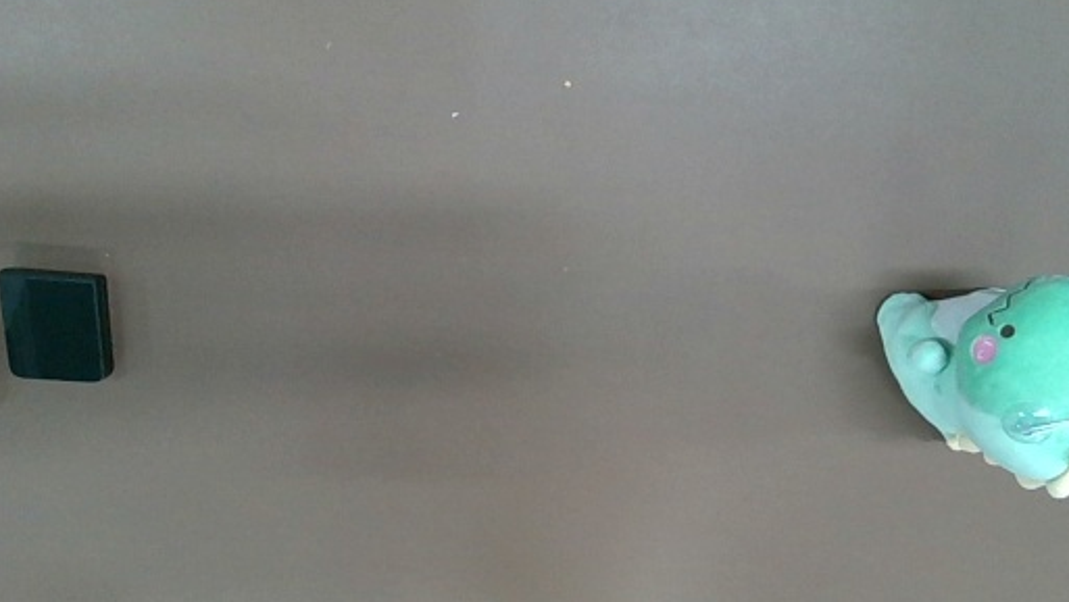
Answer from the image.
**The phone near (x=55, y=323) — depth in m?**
about 0.598 m

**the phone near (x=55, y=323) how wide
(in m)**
about 0.076 m

